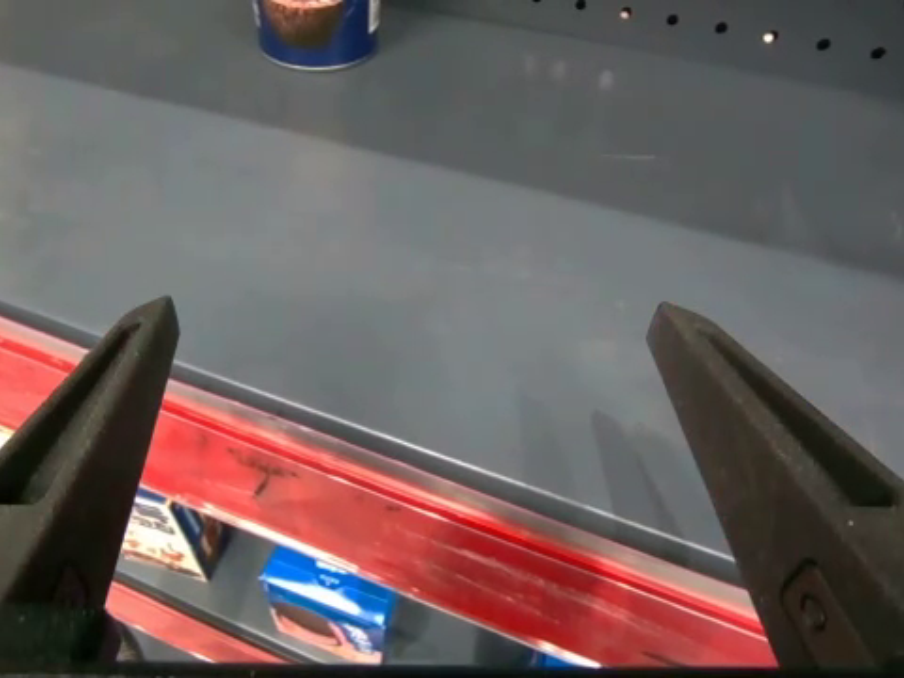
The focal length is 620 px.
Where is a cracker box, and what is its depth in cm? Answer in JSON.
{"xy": [332, 609], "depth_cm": 43.3}
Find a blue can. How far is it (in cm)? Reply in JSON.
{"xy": [315, 31], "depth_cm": 28.3}
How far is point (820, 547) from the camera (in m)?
0.075
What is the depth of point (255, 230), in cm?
22.5
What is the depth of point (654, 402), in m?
0.180
